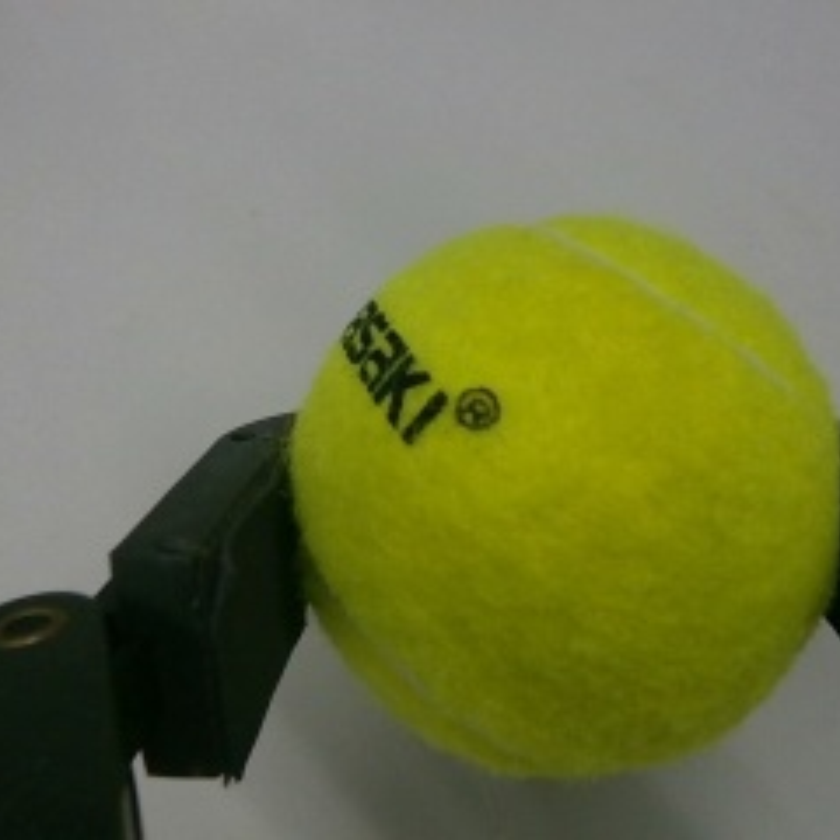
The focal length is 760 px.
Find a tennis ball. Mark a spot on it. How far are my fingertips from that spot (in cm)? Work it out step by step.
Where the fingertips would meet: at (552, 463), depth ≈ 11.2 cm
Tennis ball: at (568, 463), depth ≈ 6.7 cm
Ahead = object depth - fingertip depth = 6.7 - 11.2 = -4.5 cm
Right of the fingertips ≈ -0.2 cm
Down from the fingertips ≈ -0.3 cm
Distance = √(ahead² + right² + down²) = √((-4.5)² + (-0.2)² + (-0.3)²) = 4.5 cm
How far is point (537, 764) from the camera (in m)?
0.076
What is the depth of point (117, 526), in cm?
14.4
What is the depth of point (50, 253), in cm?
16.7
